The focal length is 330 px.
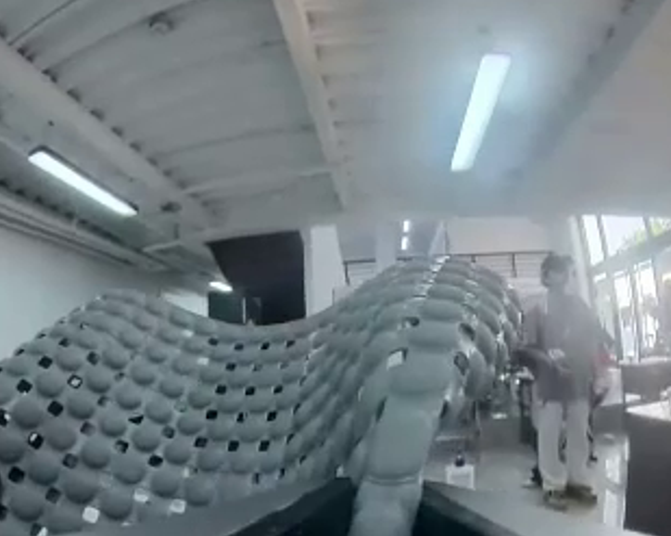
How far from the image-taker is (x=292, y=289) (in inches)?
165.89

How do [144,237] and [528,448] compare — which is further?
[144,237]

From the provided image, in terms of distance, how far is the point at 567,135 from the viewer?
6.909 ft

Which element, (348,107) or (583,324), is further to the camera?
(348,107)

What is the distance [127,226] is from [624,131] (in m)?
5.11

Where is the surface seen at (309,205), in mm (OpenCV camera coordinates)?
(-289, -689, 3616)

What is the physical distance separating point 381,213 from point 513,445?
2822mm

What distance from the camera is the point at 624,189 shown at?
306.5cm

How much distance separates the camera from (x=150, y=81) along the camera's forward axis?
75.20 inches

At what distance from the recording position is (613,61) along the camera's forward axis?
1.42 metres

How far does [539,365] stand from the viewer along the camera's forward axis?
65.28 inches

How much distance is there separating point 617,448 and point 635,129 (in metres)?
2.90

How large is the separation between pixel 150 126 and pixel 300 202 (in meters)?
1.70

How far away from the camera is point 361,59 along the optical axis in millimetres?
1882

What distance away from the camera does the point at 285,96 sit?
2.19 metres

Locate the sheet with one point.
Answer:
(172, 376)

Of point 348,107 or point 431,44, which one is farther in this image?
point 348,107

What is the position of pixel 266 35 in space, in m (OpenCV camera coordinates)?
(-0.418, -1.314, 1.706)
